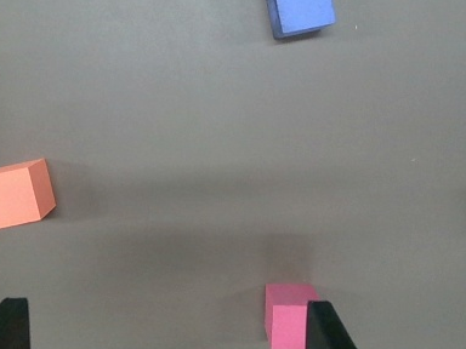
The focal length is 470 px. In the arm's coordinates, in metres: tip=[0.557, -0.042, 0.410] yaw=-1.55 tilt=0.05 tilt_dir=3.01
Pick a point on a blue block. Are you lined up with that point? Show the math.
Blue block: pixel (299, 0)
Spot straight below the gripper: (193, 137)
Offset right in the image ≈ 0.117 m
Offset up in the image ≈ 0.153 m
Image right, in the arm's axes = (cos(yaw), sin(yaw)) = (cos(-1.55), sin(-1.55)) = (0.021, -1.000)
Image up, in the arm's axes = (-sin(yaw), cos(yaw)) = (1.000, 0.021)
Move = offset right * image right + offset up * image up = 0.117 * (0.021, -1.000) + 0.153 * (1.000, 0.021) = (0.155, -0.114) m
Target = tip + move = (0.557, -0.042) + (0.155, -0.114) = (0.712, -0.156) m
Distance to move = sqrt(0.155^2 + (-0.114)^2) = 0.192 m
Lined up (within 0.02 m)? 0.192 >= 0.02, so no
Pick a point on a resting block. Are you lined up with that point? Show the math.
Resting block: pixel (285, 301)
Spot straight below the gripper: (193, 137)
Offset right in the image ≈ 0.105 m
Offset up in the image ≈ -0.190 m
Image right, in the arm's axes = (cos(yaw), sin(yaw)) = (cos(-1.55), sin(-1.55)) = (0.021, -1.000)
Image up, in the arm's axes = (-sin(yaw), cos(yaw)) = (1.000, 0.021)
Move = offset right * image right + offset up * image up = 0.105 * (0.021, -1.000) + (-0.190) * (1.000, 0.021) = (-0.188, -0.109) m
Target = tip + move = (0.557, -0.042) + (-0.188, -0.109) = (0.369, -0.151) m
Distance to move = sqrt((-0.188)^2 + (-0.109)^2) = 0.217 m
Lined up (within 0.02 m)? 0.217 >= 0.02, so no
